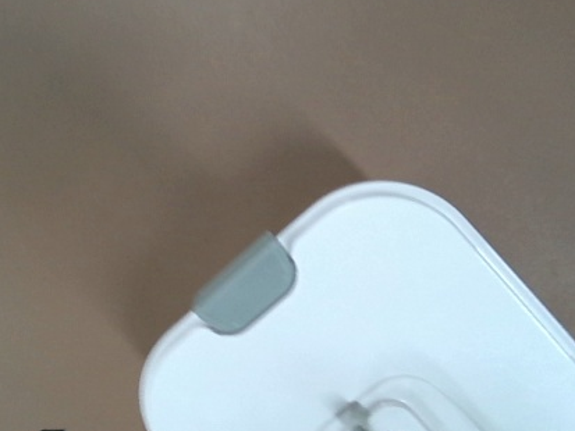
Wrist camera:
- distance from camera to the grey clip @ [248, 284] in cm? Roughly is fine.
= 31
- I want to know how far point [269, 135] is from the grey clip @ [248, 284]. Measure in cm. Roughly is fine.
= 18
- Give me the depth of point [522, 111]. Measure in cm. Roughly is fine.
= 44
- please estimate depth for point [293, 21]
Measure in cm. Roughly is fine.
= 44
- Distance of point [269, 135] from the lens in cm? Roughly is fine.
= 45
